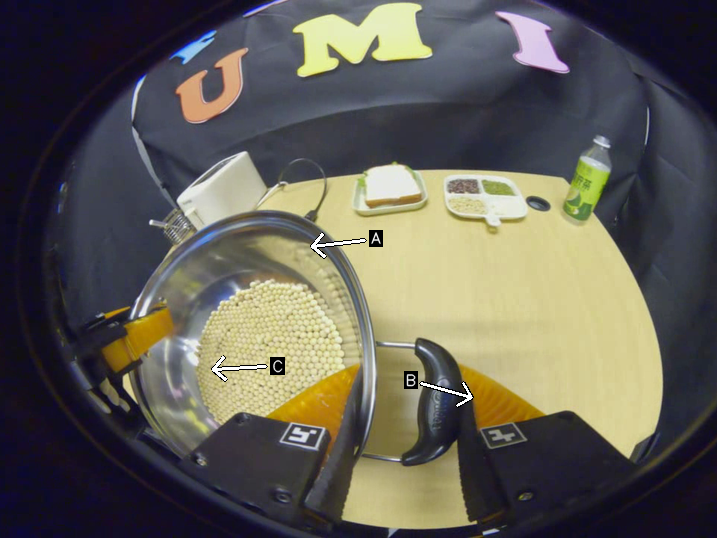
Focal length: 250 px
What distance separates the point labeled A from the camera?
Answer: Around 0.183 meters
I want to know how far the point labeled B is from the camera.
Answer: Around 0.087 meters
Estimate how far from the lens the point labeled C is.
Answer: Around 0.206 meters
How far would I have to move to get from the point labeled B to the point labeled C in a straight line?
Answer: Around 0.250 meters
